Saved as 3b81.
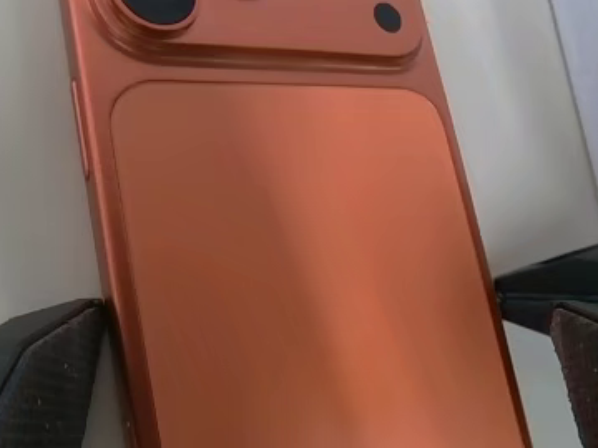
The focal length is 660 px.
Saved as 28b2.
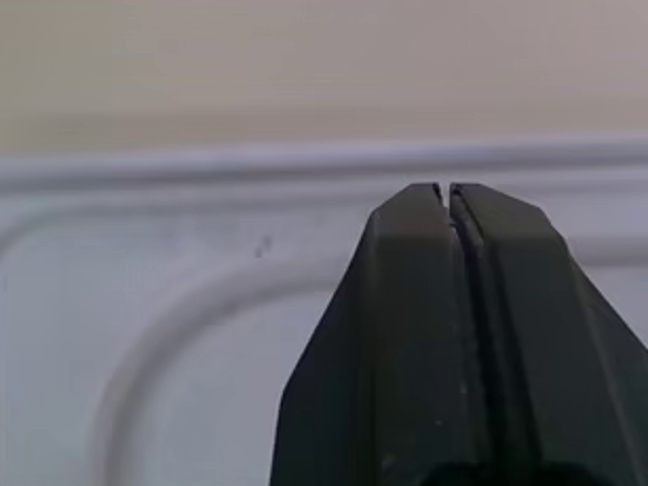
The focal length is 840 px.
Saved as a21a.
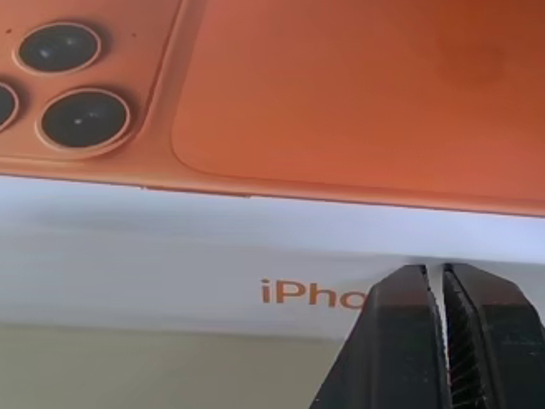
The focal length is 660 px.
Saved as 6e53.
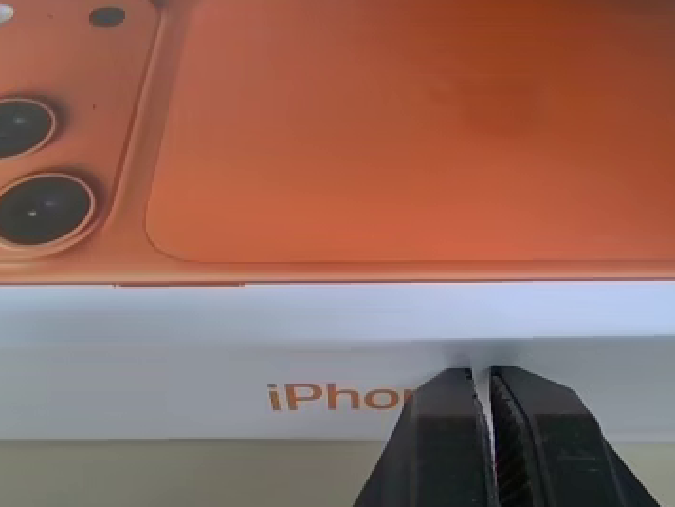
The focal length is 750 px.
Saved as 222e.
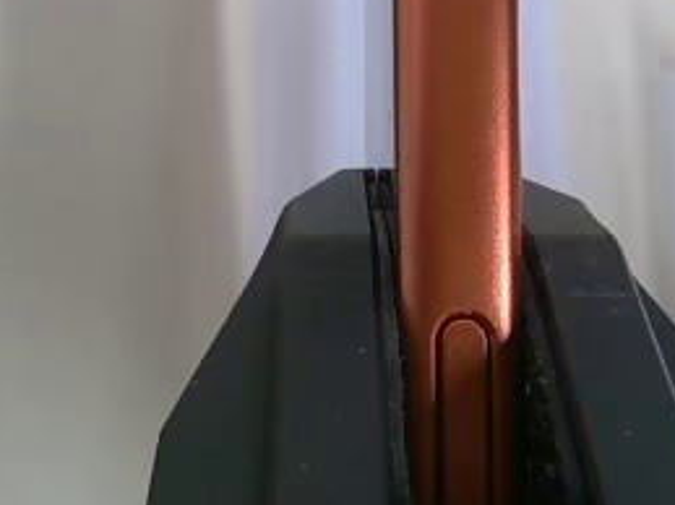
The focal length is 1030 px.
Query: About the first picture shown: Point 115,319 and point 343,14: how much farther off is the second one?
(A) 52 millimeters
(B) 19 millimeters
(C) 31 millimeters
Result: (C) 31 millimeters
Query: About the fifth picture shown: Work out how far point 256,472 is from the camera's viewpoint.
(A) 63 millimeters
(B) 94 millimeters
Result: (A) 63 millimeters
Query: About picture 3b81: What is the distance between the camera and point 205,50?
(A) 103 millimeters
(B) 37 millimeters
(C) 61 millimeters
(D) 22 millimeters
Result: (A) 103 millimeters
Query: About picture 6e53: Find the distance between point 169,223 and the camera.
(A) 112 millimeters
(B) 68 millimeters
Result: (A) 112 millimeters
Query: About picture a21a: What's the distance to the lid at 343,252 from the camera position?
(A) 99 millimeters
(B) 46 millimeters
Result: (A) 99 millimeters
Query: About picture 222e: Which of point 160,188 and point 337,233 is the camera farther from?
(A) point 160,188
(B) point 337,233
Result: (A) point 160,188
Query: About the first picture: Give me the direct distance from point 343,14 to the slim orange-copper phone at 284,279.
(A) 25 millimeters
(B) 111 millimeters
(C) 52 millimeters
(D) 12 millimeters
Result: (C) 52 millimeters
